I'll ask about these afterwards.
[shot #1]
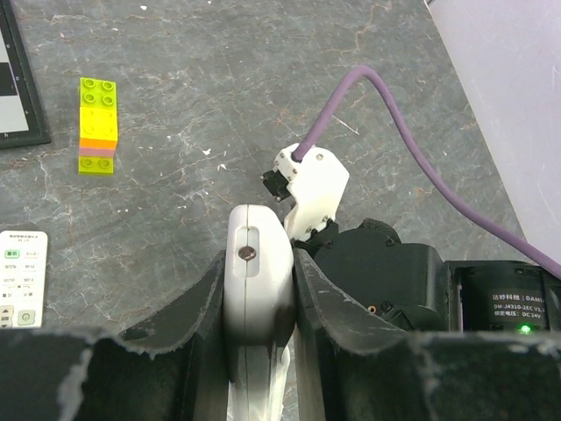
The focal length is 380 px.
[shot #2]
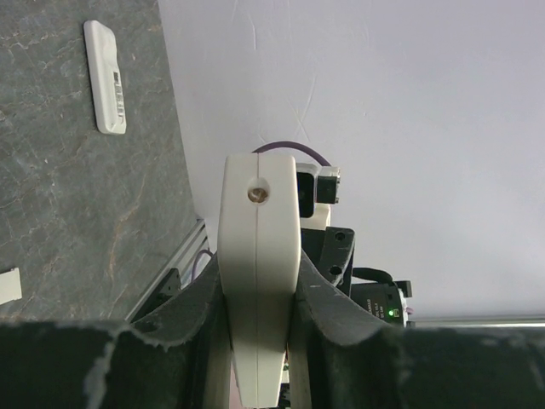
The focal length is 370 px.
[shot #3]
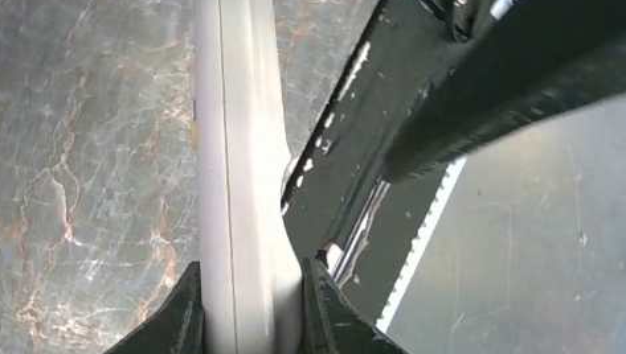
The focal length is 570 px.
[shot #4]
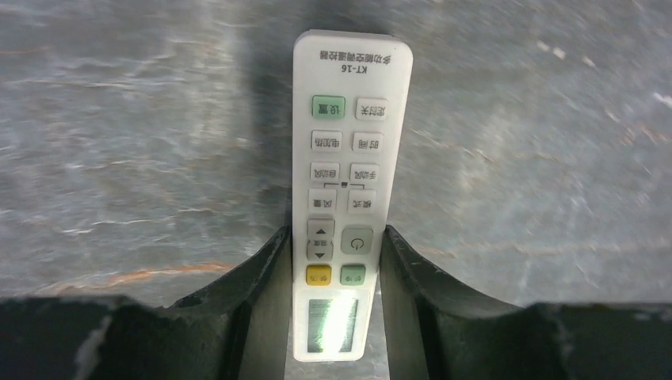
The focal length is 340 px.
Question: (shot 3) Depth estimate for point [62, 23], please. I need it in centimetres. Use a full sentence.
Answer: Looking through the camera, point [62, 23] is about 29.1 cm away.

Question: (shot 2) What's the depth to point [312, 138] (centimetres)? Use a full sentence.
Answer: Along the camera's viewing axis, point [312, 138] is 74.8 cm out.

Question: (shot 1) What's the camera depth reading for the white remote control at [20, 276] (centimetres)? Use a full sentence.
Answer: The range from the camera to the white remote control at [20, 276] is 29.8 cm.

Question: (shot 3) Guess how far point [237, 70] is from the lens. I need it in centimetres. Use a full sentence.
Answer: Point [237, 70] has a depth from the camera of 12.5 cm.

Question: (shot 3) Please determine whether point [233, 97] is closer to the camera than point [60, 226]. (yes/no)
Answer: Yes

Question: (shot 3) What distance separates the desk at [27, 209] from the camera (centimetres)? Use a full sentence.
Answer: The estimated depth of the desk at [27, 209] from the camera is 28.9 cm.

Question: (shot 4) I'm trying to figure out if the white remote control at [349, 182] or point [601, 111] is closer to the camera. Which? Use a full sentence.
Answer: The white remote control at [349, 182] and point [601, 111] differ in depth, and the closer of them is the white remote control at [349, 182].

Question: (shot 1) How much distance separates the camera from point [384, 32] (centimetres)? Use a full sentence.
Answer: The camera is separated from point [384, 32] by 71.3 cm.

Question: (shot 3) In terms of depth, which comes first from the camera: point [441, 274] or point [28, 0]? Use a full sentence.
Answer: Of point [441, 274] and point [28, 0], the lower depth value goes to point [28, 0].

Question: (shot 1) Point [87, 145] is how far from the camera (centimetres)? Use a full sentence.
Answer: Along the camera's viewing axis, point [87, 145] is 34.2 cm out.

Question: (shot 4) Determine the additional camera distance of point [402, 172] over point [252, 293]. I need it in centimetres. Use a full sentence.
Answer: Point [402, 172] is more remote from the camera than point [252, 293] by 6.5 cm.

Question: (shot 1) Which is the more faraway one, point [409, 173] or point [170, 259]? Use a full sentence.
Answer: Of the two, point [409, 173] and point [170, 259], the farther is point [409, 173].

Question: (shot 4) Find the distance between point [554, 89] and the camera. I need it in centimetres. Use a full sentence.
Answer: Looking through the camera, point [554, 89] is about 13.2 cm away.

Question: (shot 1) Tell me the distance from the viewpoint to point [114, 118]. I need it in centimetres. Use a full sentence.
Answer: Relative to the camera, point [114, 118] sits at a depth of 34.9 cm.

